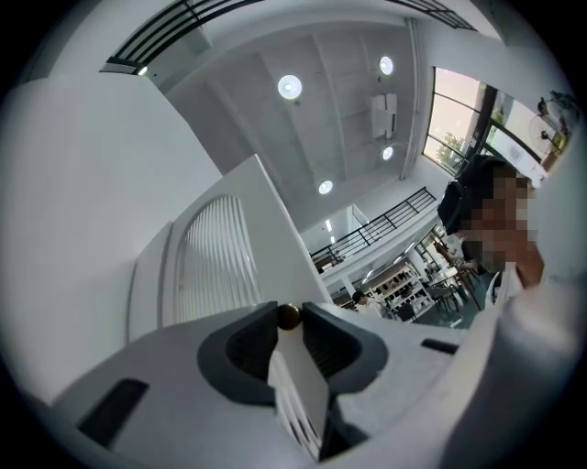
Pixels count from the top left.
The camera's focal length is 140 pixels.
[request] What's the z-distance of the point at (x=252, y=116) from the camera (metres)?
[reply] 2.96
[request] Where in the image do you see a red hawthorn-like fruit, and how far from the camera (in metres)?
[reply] Not in this picture
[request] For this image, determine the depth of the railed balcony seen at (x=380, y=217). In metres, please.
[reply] 5.23
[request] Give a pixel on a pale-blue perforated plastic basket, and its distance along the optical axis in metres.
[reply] No pale-blue perforated plastic basket in this image
